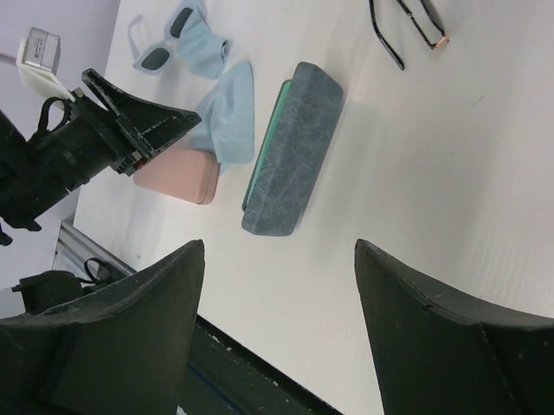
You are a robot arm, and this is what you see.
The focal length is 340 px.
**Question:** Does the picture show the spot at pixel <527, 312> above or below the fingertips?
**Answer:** below

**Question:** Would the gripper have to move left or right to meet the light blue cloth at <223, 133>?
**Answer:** left

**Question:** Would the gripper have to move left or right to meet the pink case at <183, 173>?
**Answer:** left

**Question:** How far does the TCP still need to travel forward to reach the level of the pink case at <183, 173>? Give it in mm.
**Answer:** 241 millimeters

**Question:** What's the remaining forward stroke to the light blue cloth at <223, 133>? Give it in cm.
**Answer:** 27.3 centimeters

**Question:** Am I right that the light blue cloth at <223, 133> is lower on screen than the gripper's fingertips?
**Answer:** no

